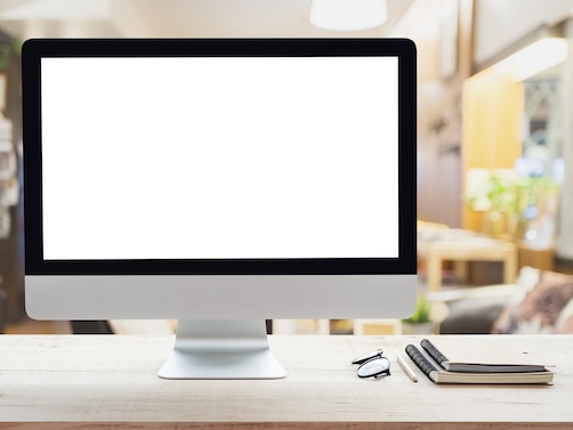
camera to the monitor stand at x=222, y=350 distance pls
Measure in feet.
about 5.1 feet
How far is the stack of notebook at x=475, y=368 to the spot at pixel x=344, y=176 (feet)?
about 1.0 feet
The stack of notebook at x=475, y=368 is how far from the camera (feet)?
about 4.8 feet
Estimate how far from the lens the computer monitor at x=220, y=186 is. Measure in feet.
about 4.9 feet
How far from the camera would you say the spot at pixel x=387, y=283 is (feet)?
about 4.9 feet
